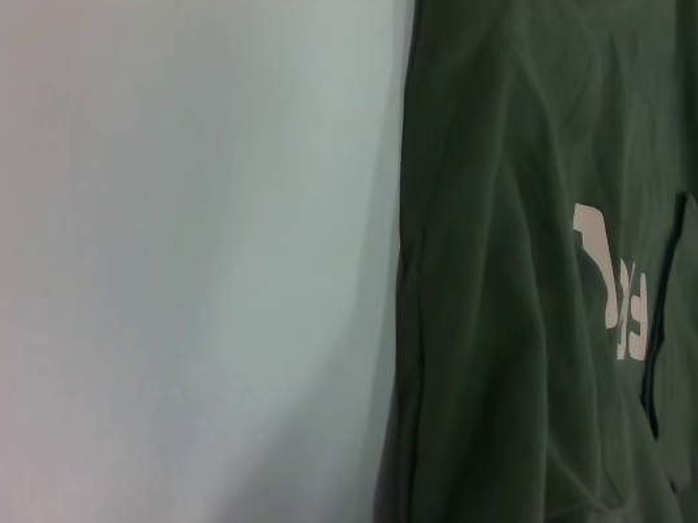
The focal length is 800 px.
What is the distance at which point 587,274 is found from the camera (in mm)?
295

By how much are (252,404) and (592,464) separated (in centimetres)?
14.7

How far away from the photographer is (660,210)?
439 millimetres

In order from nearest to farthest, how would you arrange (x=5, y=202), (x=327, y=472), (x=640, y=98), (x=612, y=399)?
(x=5, y=202)
(x=327, y=472)
(x=612, y=399)
(x=640, y=98)

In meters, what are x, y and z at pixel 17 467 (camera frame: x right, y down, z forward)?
(-0.046, 0.029, 0.110)

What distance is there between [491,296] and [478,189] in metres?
0.03

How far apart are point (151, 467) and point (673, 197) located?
40.1 centimetres

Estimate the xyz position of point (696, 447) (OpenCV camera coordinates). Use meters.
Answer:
(0.207, 0.111, 0.483)

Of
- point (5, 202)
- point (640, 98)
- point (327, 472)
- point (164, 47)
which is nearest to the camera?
point (5, 202)

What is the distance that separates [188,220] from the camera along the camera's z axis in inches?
5.50

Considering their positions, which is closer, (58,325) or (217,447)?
(58,325)

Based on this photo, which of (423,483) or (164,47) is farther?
(423,483)

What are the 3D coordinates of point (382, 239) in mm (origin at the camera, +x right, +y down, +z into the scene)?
(8, -6, 197)

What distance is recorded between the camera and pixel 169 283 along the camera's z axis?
0.14 m

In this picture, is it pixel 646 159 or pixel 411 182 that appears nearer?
pixel 411 182

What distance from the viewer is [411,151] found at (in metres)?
0.21

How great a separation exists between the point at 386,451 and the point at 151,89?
10.6 cm

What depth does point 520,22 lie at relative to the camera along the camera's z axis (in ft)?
0.77

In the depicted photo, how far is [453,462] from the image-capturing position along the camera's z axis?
0.656ft

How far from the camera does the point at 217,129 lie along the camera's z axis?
147mm

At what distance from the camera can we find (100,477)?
122 millimetres

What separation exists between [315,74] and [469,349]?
8.0 centimetres

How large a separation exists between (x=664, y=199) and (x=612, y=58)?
0.383 ft
